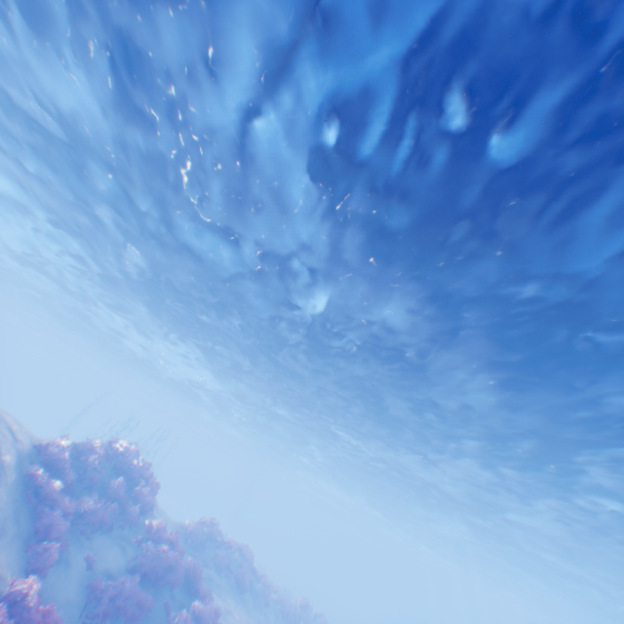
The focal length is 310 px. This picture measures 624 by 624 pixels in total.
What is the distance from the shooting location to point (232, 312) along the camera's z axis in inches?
726

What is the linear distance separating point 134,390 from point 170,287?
5484cm

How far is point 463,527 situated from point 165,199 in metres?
40.1

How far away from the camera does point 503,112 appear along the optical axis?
6410mm

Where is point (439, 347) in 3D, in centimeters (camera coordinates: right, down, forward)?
(522, 146, 1279)

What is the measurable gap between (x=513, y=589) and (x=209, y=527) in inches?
2140

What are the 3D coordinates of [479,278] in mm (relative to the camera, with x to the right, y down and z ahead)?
(5125, -1031, 9562)

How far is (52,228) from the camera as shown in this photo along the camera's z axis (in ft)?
67.6

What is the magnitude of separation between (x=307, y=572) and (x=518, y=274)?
87877mm

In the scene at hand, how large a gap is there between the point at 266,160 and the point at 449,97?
5.31 meters

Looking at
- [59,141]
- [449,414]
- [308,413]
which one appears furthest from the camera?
[308,413]

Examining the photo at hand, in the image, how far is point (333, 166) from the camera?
349 inches

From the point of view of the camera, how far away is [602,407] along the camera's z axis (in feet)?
37.3

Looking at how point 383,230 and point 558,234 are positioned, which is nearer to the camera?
point 558,234

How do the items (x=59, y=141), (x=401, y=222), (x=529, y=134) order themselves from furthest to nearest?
(x=59, y=141)
(x=401, y=222)
(x=529, y=134)

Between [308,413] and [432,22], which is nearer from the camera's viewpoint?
[432,22]

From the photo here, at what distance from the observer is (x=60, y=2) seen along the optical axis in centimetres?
873

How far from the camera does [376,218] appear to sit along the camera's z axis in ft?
31.3

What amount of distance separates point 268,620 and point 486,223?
2376 cm

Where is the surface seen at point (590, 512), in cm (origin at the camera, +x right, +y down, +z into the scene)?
(1593, 1147, 1786)

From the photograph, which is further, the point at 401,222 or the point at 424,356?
the point at 424,356

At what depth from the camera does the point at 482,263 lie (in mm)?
9156

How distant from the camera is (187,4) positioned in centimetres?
741
